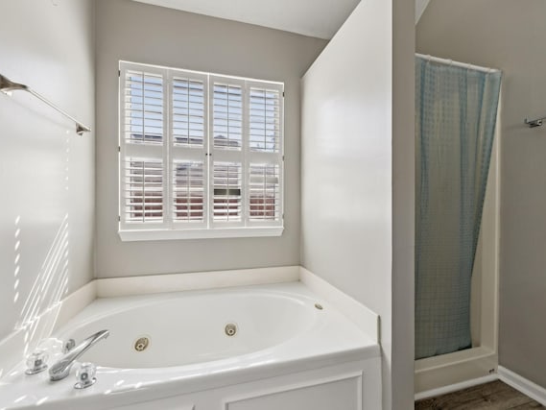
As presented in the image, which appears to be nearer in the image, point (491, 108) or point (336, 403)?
point (336, 403)

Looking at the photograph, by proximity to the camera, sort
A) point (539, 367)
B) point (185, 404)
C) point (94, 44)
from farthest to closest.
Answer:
point (94, 44)
point (539, 367)
point (185, 404)

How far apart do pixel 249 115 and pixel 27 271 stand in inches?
65.3

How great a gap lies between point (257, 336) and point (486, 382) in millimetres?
1535

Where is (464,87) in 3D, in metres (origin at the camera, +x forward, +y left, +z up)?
(1.76, -1.24, 0.76)

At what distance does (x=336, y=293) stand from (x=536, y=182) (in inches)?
56.0

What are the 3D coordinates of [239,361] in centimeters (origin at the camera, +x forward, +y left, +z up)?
(115, 13, -64)

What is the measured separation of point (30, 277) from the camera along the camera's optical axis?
1267mm

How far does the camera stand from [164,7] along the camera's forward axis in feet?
6.75

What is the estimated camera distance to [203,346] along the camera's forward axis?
6.29 feet

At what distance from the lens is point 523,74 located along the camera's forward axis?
5.72ft

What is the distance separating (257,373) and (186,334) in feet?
3.19

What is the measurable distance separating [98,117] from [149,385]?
1.74 metres

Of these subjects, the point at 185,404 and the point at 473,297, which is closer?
the point at 185,404

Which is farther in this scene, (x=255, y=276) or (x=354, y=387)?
(x=255, y=276)

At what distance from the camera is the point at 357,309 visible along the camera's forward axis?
56.8 inches

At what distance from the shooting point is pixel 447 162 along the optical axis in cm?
175

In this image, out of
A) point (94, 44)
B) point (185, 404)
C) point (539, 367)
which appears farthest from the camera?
point (94, 44)

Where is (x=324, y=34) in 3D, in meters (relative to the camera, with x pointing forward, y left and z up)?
(2.33, -0.44, 1.43)

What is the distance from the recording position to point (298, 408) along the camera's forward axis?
1160mm

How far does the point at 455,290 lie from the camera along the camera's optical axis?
5.85ft

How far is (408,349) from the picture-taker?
1228mm

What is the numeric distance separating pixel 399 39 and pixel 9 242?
5.89ft
